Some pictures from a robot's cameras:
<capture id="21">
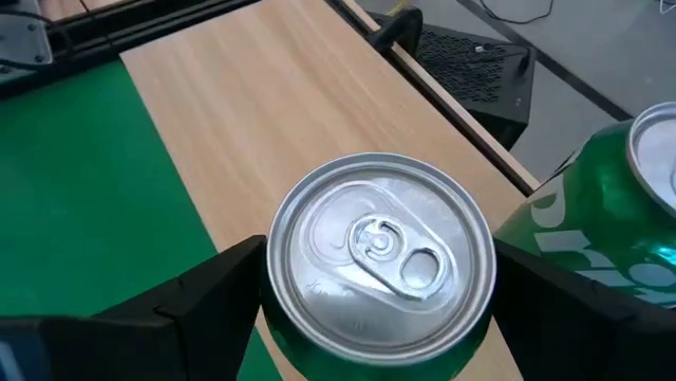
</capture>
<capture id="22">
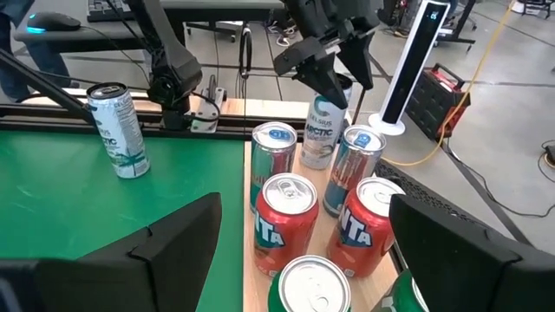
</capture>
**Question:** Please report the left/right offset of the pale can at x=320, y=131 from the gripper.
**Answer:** right by 1.9 inches

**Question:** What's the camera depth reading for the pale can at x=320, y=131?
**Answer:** 16.8 inches

